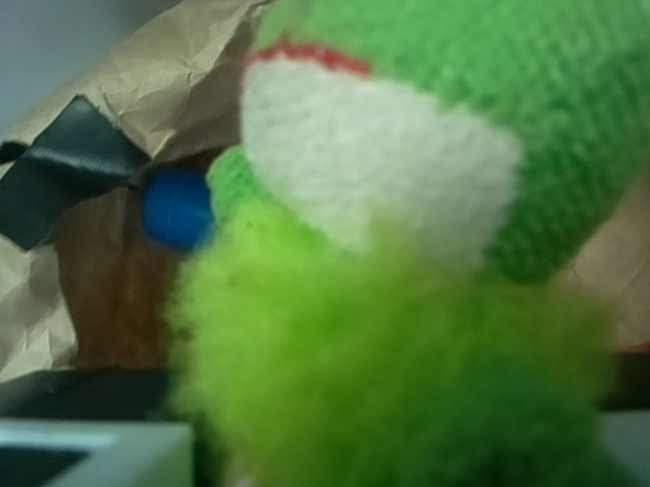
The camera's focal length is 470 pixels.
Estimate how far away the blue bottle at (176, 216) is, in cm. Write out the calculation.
True size ≈ 3.4 cm
Edges: (176, 169), (176, 249)
Apparent size = 249 − 169 = 80 px
Distance from the camera = focal length × true size ÷ apparent size = 470 × 3.4 ÷ 80 = 20.0 cm
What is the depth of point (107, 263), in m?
0.189
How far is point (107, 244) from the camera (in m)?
0.186
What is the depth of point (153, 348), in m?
0.215
